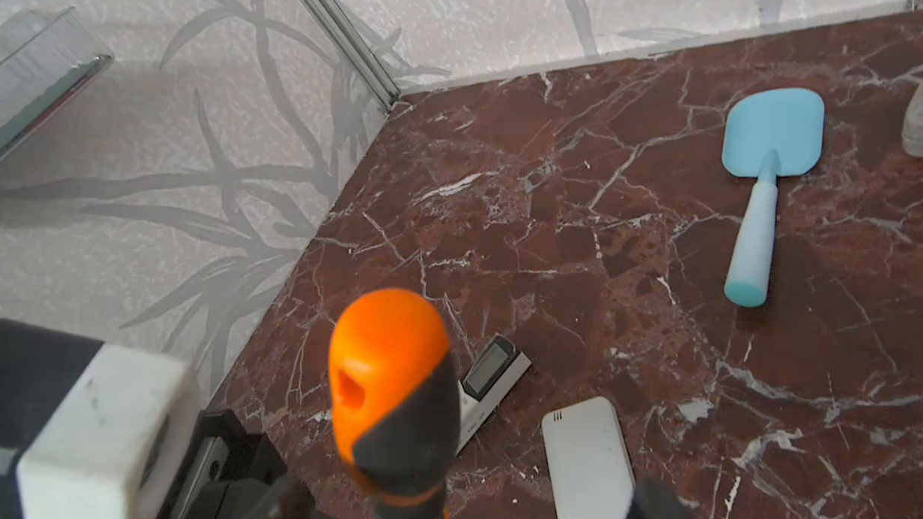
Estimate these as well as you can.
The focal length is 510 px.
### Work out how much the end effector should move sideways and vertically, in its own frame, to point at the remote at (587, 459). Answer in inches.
Right: 3.5 inches, down: 8.3 inches

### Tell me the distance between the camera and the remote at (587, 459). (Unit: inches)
Roughly 13.6 inches

